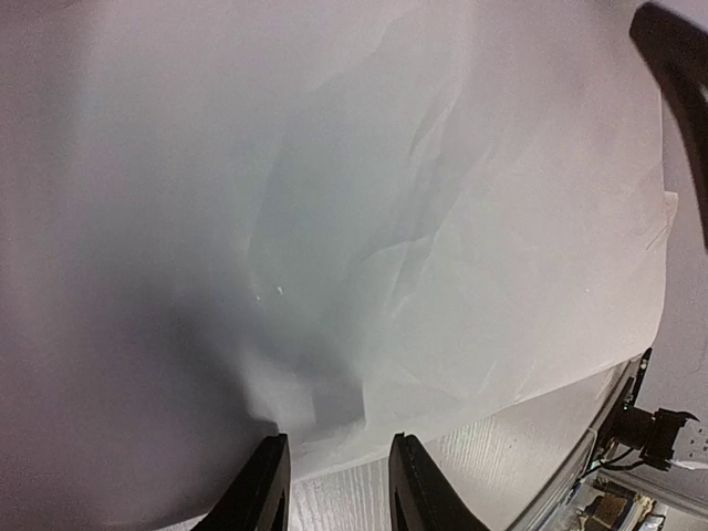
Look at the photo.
3D dist point (617, 281) to point (271, 357): 36.0 centimetres
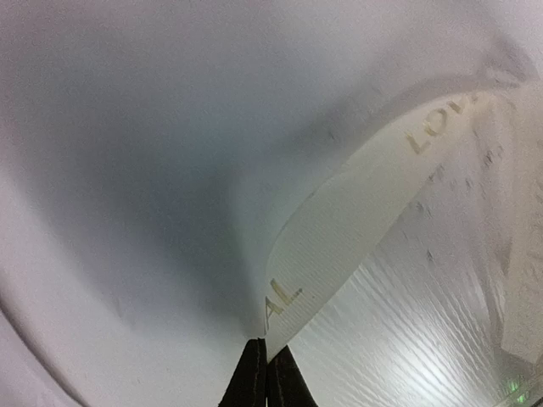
3D dist point (139, 319) to point (61, 238): 5.2 centimetres
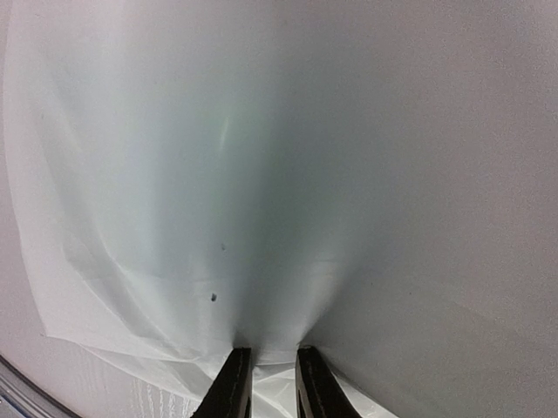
3D dist point (112, 201) to point (521, 271): 13.3 centimetres
